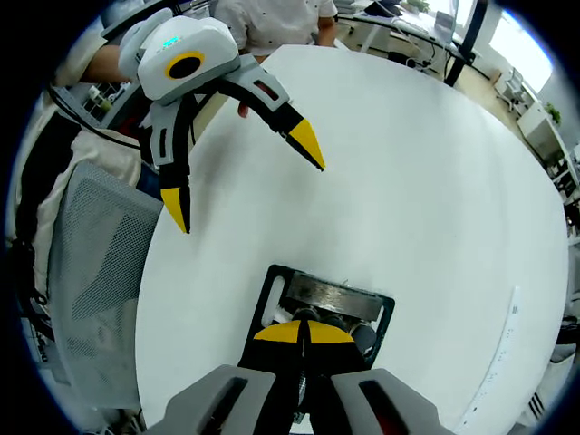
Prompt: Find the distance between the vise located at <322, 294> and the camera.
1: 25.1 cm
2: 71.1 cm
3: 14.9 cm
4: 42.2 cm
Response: 3

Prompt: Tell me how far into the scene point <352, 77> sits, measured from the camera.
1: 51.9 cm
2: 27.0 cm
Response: 2

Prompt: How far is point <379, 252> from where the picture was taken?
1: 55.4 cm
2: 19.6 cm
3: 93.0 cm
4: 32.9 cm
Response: 2

